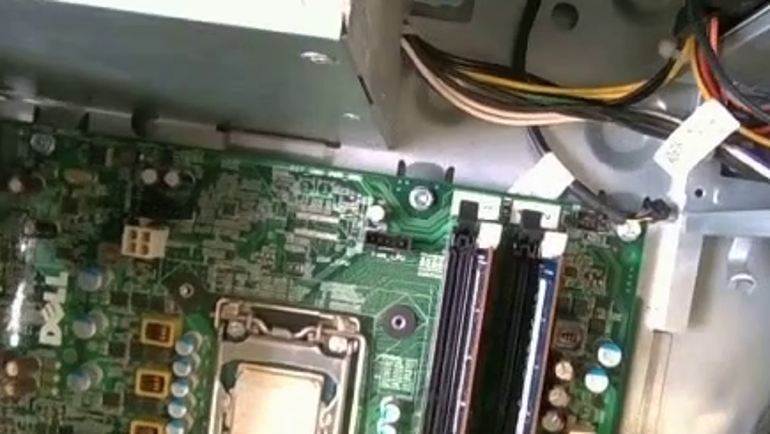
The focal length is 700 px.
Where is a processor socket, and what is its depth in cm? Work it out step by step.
Location: (291, 360)
Edge pixels: (215, 395), (359, 413)
Size in pixels = √((359 - 215)² + (413 - 395)²) = 145 px
Physical size ≈ 5.0 cm
Distance = focal length · physical size / size in pixels = 700 · 5.0 / 145 = 24.1 cm
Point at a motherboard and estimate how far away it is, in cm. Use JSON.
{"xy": [211, 364], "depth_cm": 24.4}
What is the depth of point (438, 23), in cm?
24.5
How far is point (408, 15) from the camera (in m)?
0.241
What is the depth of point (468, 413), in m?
0.235
